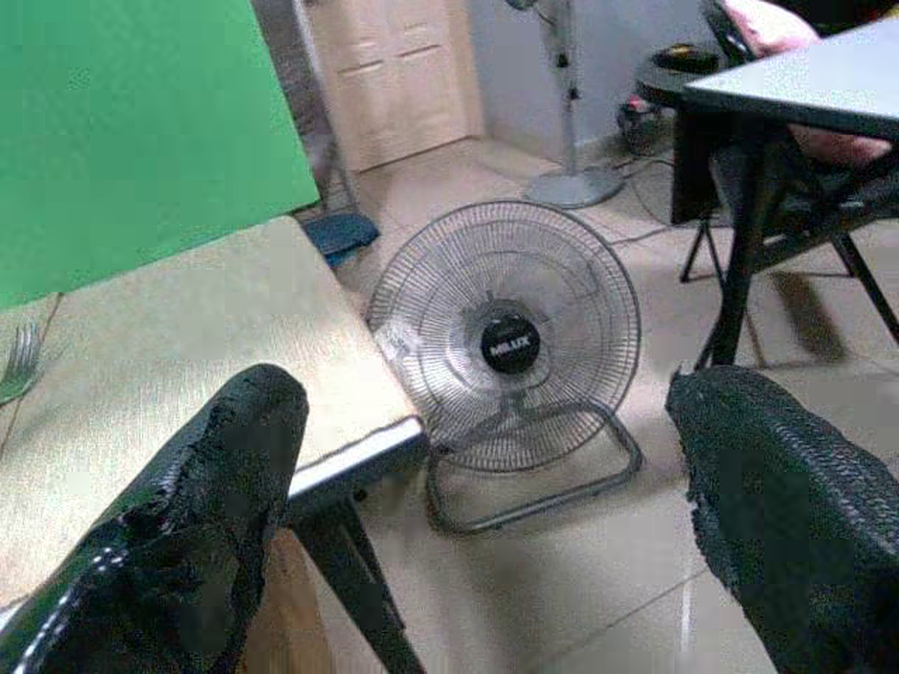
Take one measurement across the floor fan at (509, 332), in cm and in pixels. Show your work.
Physical size ≈ 49.9 cm
Edge pixels: (469, 207), (564, 504)
Size in the image = √((564 − 469)² + (504 − 207)²) = 312 px
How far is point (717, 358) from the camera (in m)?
0.73
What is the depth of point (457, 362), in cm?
84.9
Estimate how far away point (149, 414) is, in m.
0.31
